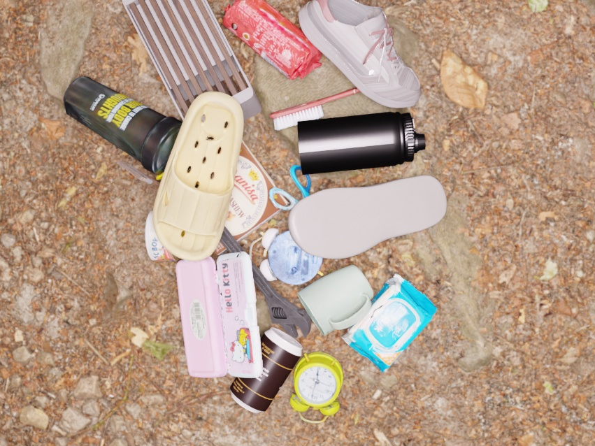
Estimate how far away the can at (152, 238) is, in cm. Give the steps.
Edge pixels: (150, 211), (174, 260)
Physical size across the line of sight ≈ 9.0 cm
Size in the image = √((174 - 150)² + (260 - 211)²) = 55 px
Focal length ≈ 640 px
Distance from the camera = focal length × physical size / size in the image = 640 × 9.0 / 55 = 104.7 cm
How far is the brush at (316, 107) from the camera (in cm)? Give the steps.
Edge pixels: (270, 118), (360, 91)
Physical size across the line of sight ≈ 15.3 cm
Size in the image = √((360 - 270)² + (118 - 91)²) = 94 px
Distance from the camera = focal length × physical size / size in the image = 640 × 15.3 / 94 = 104.2 cm
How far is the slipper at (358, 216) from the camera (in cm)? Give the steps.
Edge pixels: (289, 230), (446, 207)
Physical size across the line of sight ≈ 25.8 cm
Size in the image = √((446 - 289)² + (230 - 207)²) = 159 px
Distance from the camera = focal length × physical size / size in the image = 640 × 25.8 / 159 = 103.8 cm
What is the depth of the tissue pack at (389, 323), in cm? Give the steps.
Edge pixels: (417, 290), (364, 356)
Physical size across the line of sight ≈ 13.8 cm
Size in the image = √((417 - 364)² + (356 - 290)²) = 85 px
Distance from the camera = focal length × physical size / size in the image = 640 × 13.8 / 85 = 103.9 cm
